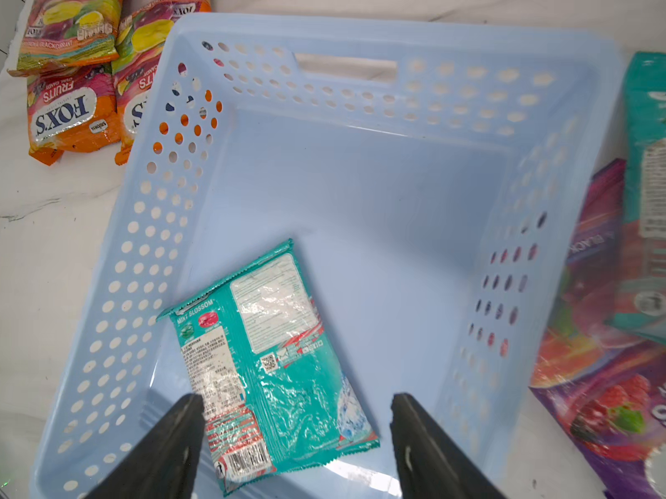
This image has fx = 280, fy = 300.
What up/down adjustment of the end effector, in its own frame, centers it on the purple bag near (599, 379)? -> For the arm to point straight at the purple bag near (599, 379), its up/down shift in the tool frame is 4.3 cm down.
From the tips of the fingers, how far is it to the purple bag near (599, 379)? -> Measured from the fingertips, the purple bag near (599, 379) is 18.1 cm away.
